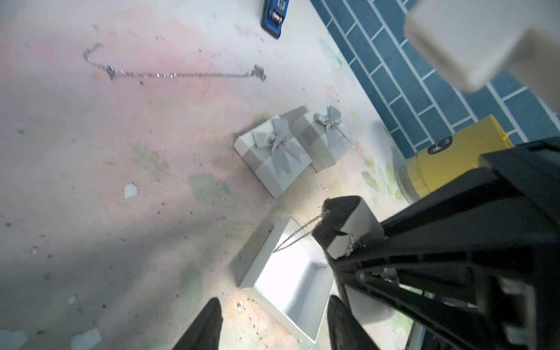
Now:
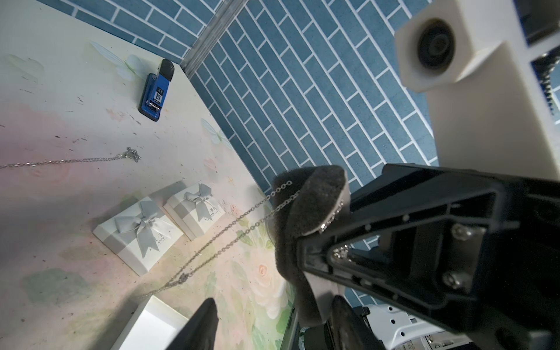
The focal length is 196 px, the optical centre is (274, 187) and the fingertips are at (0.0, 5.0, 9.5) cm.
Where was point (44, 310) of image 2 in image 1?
[204, 208]
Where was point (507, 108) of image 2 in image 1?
out of view
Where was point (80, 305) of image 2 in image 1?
[229, 212]
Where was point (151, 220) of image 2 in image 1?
[283, 139]
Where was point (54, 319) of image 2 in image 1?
[212, 218]
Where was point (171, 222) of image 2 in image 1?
[301, 146]
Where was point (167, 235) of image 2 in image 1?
[297, 160]
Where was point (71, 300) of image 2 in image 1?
[222, 205]
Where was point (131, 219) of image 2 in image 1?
[266, 135]
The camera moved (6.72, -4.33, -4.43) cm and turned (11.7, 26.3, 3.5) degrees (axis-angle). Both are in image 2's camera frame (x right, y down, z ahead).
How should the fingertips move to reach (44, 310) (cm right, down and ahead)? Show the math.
Same point in image 1: (204, 208)
Lens distortion: small, but non-square pixels can throw off triangulation
Depth ≈ 17.0 cm
Right of the camera ≈ -20.0 cm
Down from the camera ≈ 9.9 cm
Offset = (right, down, depth) − fingertips = (-20.0, 9.9, 17.0) − (0.0, 5.0, 9.5) = (-20.0, 4.9, 7.5) cm
Between the fingers? no
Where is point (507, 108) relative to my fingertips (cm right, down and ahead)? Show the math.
Same point in image 1: out of view, so can't triangulate
Depth ≈ 8.1 cm
Right of the camera ≈ 9.7 cm
Down from the camera ≈ -3.1 cm
Offset = (right, down, depth) − fingertips = (9.7, -3.1, 8.1) − (0.0, 5.0, 9.5) = (9.7, -8.1, -1.4) cm
Between the fingers? no
